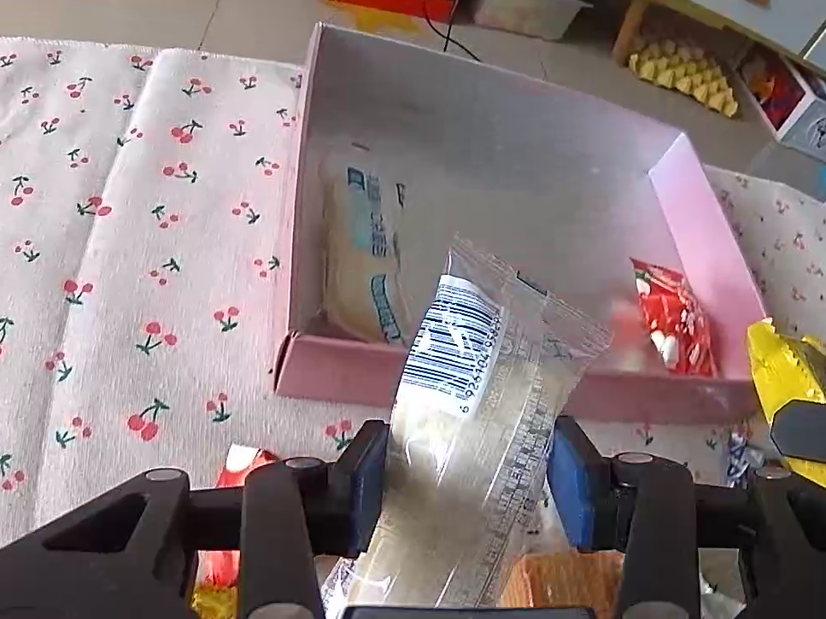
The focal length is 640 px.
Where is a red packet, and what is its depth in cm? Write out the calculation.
Position in the image: (674, 319)
Endpoints: (644, 323), (702, 311)
Size in the image = √((702 - 644)² + (323 - 311)²) = 59 px
Physical size ≈ 3.2 cm
Depth = focal length · physical size / size in the image = 640 · 3.2 / 59 = 34.7 cm
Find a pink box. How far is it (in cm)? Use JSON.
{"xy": [559, 181], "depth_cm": 38.4}
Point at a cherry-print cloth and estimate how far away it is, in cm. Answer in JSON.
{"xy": [38, 270], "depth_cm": 22.3}
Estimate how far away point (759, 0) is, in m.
1.060
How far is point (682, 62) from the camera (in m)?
1.278
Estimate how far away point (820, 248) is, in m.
0.471
